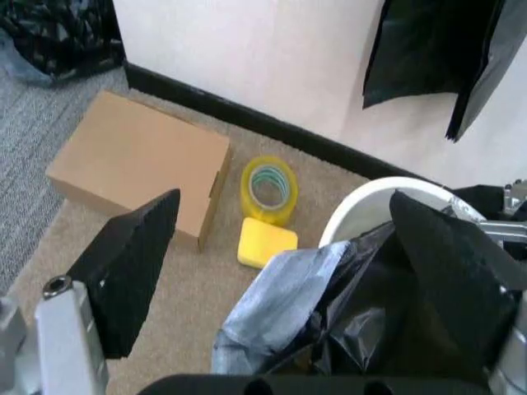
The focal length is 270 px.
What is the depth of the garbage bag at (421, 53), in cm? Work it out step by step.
Actual span ≈ 18.6 cm
Edges: (374, 42), (503, 74)
Span in pixels = √((503 − 374)² + (74 − 42)²) = 133 px
Depth = focal length × actual span / span in pixels = 270 × 18.6 / 133 = 37.8 cm
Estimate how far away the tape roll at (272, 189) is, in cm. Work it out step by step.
Actual span ≈ 12.0 cm
Edges: (241, 182), (297, 196)
Span in pixels = √((297 − 241)² + (196 − 182)²) = 58 px
Depth = focal length × actual span / span in pixels = 270 × 12.0 / 58 = 55.9 cm
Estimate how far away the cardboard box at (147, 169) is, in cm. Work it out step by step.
Actual span ≈ 29.7 cm
Edges: (69, 139), (218, 196)
Span in pixels = √((218 − 69)² + (196 − 139)²) = 160 px
Depth = focal length × actual span / span in pixels = 270 × 29.7 / 160 = 50.1 cm
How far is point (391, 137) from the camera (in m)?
0.573
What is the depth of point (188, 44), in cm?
55.9
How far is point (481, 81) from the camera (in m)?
0.377
